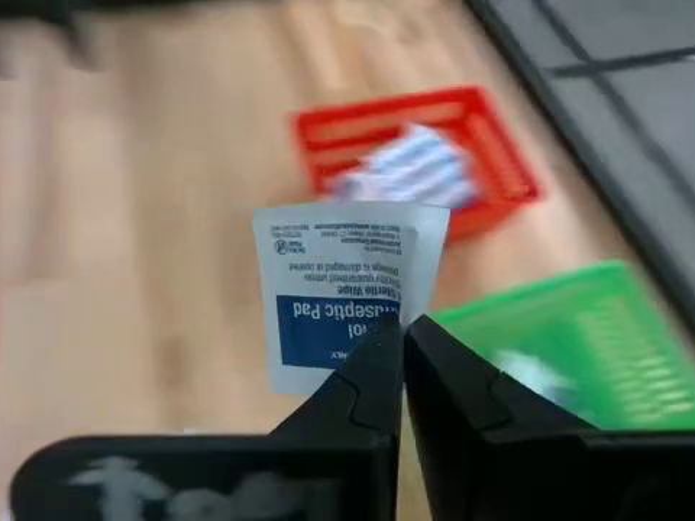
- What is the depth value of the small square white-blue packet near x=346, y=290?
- Estimated at 10.7 cm.
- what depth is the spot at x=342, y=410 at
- Approximately 6.3 cm.
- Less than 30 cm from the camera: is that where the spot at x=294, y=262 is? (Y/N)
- Y.
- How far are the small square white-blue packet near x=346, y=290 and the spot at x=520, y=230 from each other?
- Somewhere around 29.4 cm.
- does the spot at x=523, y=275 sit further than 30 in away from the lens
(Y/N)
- N.
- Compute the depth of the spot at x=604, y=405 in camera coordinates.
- The depth is 30.3 cm.
